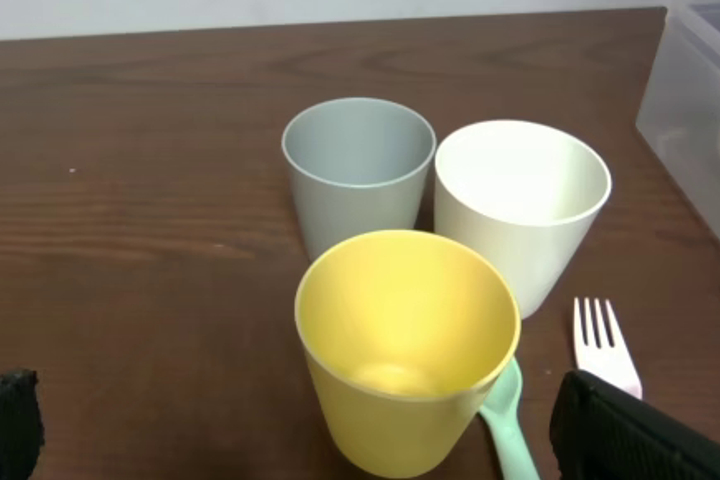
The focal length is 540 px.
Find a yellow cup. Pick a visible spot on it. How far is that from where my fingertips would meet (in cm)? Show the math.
Where the fingertips would meet: pixel (282, 399), depth ≈ 9.5 cm
Yellow cup: pixel (408, 316), depth ≈ 23.8 cm
Forward = object depth - fingertip depth = 23.8 - 9.5 = 14.3 cm
Right of the fingertips ≈ 5.4 cm
Down from the fingertips ≈ 1.4 cm
Distance = √(forward² + right² + down²) = √(14.3² + 5.4² + 1.4²) = 15.3 cm
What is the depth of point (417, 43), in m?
0.530
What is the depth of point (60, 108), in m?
0.476
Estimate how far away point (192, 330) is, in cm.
28.8
